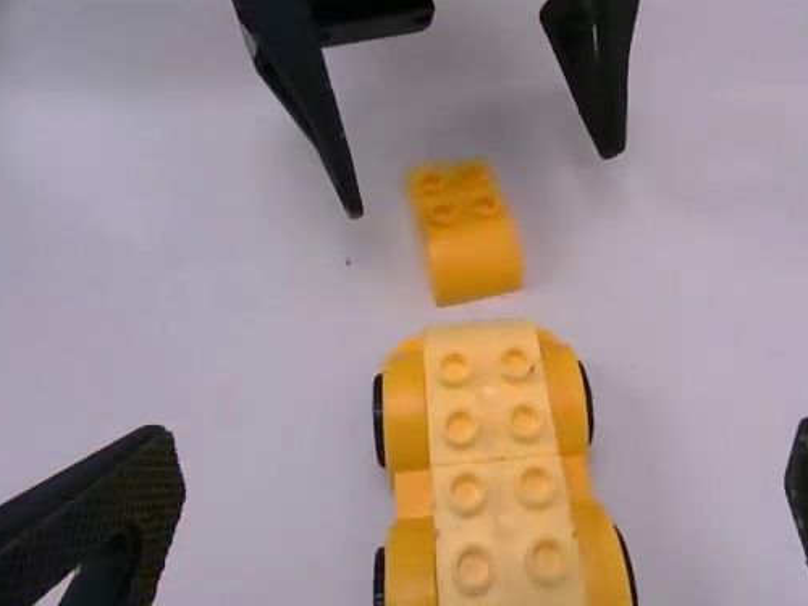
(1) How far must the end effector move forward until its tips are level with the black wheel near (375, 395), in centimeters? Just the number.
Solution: 6.7
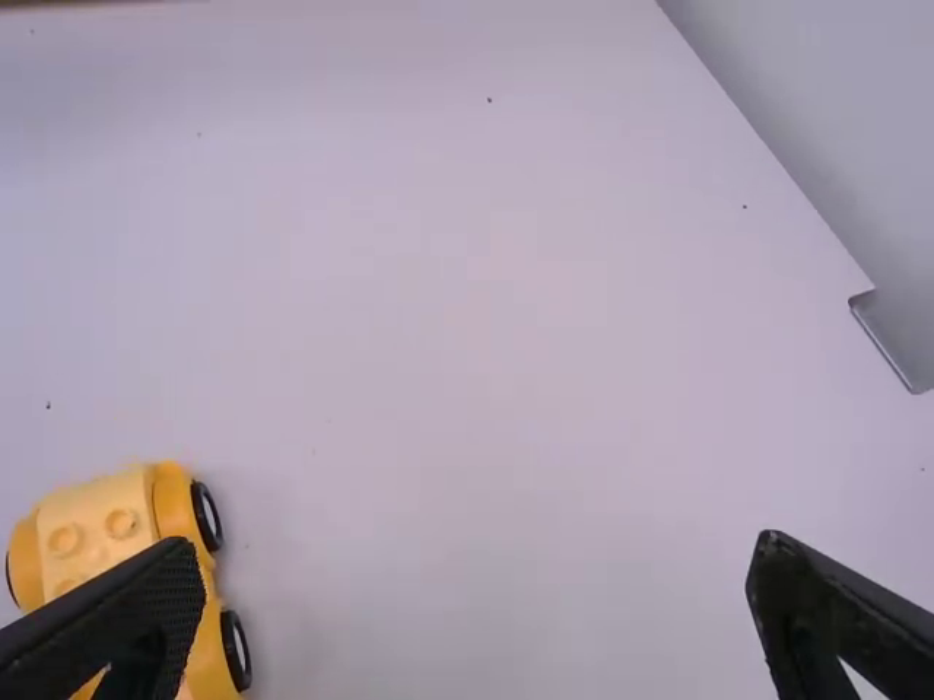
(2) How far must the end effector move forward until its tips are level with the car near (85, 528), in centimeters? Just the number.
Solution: 6.6
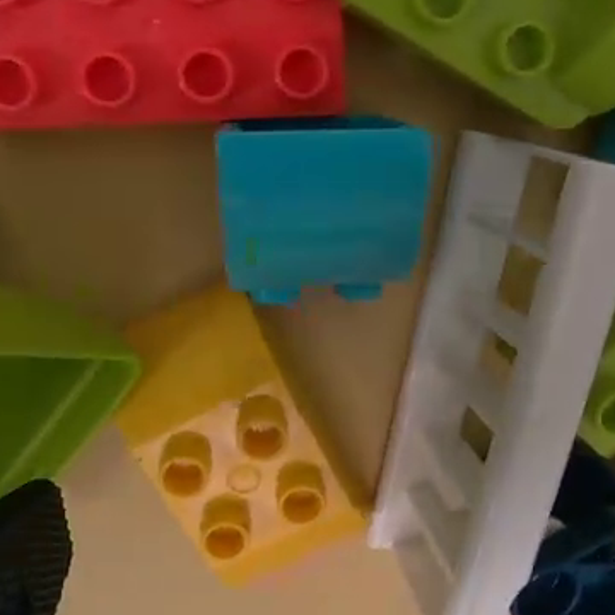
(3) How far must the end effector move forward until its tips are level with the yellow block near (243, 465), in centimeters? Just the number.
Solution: 2.9
